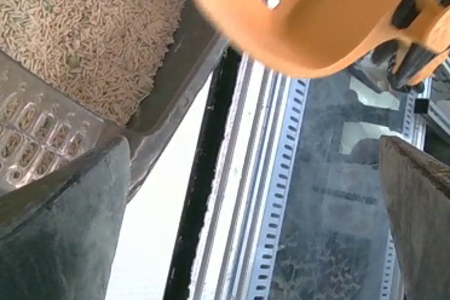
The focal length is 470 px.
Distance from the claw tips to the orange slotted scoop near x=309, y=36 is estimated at 5.6 cm.
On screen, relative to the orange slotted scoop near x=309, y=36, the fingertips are lower.
